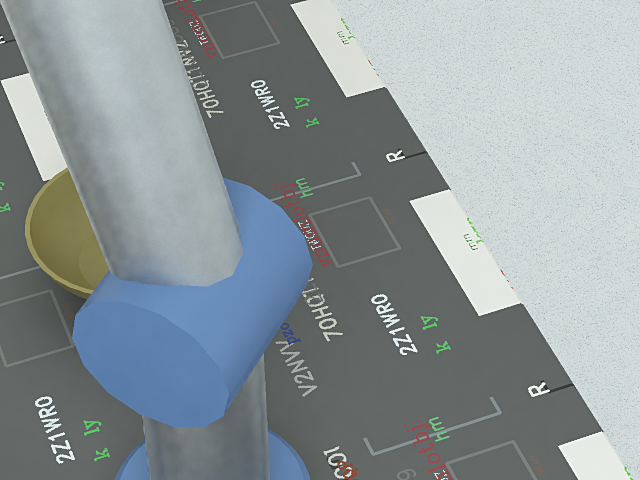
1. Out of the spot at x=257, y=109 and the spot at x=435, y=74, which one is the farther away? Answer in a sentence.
Between the spot at x=257, y=109 and the spot at x=435, y=74, the object deeper in the scene is the spot at x=435, y=74.
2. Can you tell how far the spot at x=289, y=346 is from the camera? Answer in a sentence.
The spot at x=289, y=346 is at a depth of 115.3 cm.
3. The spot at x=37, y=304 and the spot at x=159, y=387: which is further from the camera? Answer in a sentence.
Of the spot at x=37, y=304 and the spot at x=159, y=387, the one farther from the camera is the spot at x=37, y=304.
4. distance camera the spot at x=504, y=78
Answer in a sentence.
The spot at x=504, y=78 sits 273.2 cm from the camera.
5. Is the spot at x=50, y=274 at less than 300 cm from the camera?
yes
